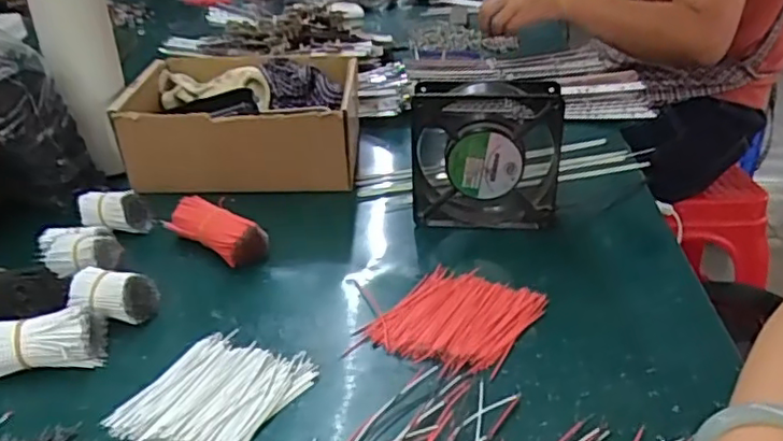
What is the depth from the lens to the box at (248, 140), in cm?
67.6
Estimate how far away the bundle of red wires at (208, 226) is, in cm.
53.6
